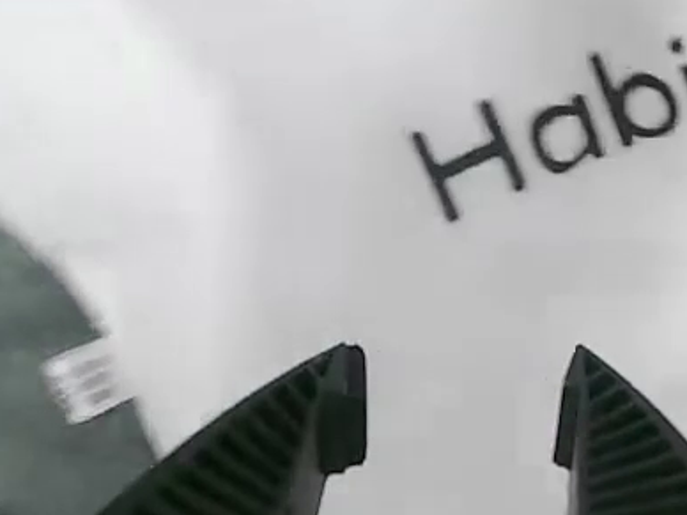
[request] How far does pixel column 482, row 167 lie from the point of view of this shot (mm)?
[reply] 212 mm
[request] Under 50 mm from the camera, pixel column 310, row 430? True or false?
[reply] False
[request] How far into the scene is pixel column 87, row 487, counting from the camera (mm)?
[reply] 219 mm
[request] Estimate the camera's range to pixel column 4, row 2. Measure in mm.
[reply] 207 mm
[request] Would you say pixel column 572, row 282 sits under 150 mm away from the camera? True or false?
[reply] False
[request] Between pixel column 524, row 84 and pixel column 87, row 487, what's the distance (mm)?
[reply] 157 mm
